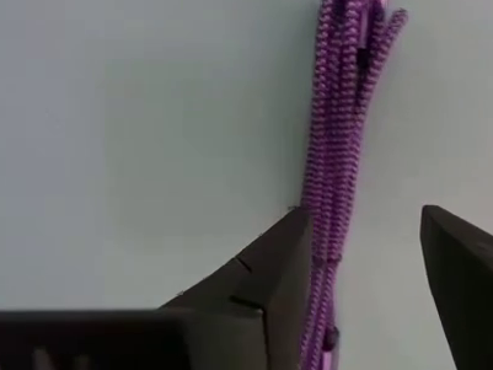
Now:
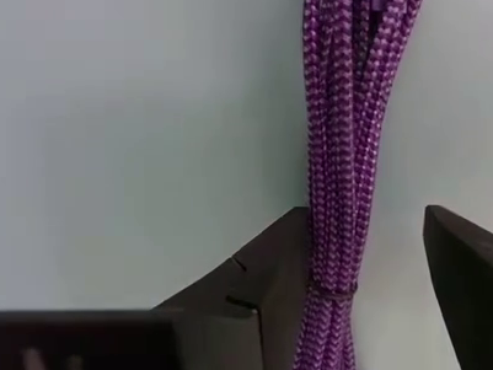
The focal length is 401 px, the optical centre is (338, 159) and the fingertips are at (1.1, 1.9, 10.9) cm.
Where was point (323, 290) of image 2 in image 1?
[318, 260]
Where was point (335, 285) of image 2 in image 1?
[327, 256]
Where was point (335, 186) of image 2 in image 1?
[331, 180]
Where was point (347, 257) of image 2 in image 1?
[338, 234]
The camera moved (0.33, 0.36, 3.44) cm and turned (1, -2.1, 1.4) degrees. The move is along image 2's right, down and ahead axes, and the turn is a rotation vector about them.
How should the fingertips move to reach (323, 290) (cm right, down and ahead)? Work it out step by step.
Match in image 1: (318, 260)
Lens distortion: small
Without the rotation = (318, 260) rotated by (-1, 2.1, -1.4) degrees = (335, 268)
Disparity in y = 268 - 290 = -22 px
Pixels from centre = 268 - 159 = 109 px
Depth = (focal length · move down - pixels from centre · move ahead) / disparity = (401 · 0.36 - 109 · 3.44) / (-22) = (144.36 - 374.96) / (-22) = -230.6 / (-22) = 10.5 cm
Right of the camera = (x - centre x) · depth / focal length = (323 - 338) · 10.5 / 401 = -0.4 cm
Down from the camera = (y - centre y) · depth / focal length = (290 - 159) · 10.5 / 401 = 3.4 cm
Offset = (right, down, depth) - fingertips = (-0.4, 3.4, 10.5) - (1.1, 1.9, 10.9) = (-1.5, 1.5, -0.4) cm
Between the fingers? maybe
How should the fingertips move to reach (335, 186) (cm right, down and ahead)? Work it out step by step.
Match in image 1: (331, 180)
Lens distortion: small
Without the rotation = (331, 180) rotated by (-1, 2.1, -1.4) degrees = (346, 187)
Disparity in x = 346 - 335 = 11 px
Pixels from centre = 346 - 338 = 8 px
Depth = (focal length · move right - pixels from centre · move ahead) / disparity = (401 · 0.33 - 8 · 3.44) / 11 = (132.33 - 27.52) / 11 = 104.81 / 11 = 9.5 cm
Right of the camera = (x - centre x) · depth / focal length = (335 - 338) · 9.5 / 401 = -0.1 cm
Down from the camera = (y - centre y) · depth / focal length = (186 - 159) · 9.5 / 401 = 0.6 cm
Offset = (right, down, depth) - fingertips = (-0.1, 0.6, 9.5) - (1.1, 1.9, 10.9) = (-1.2, -1.3, -1.4) cm
Between the fingers? maybe
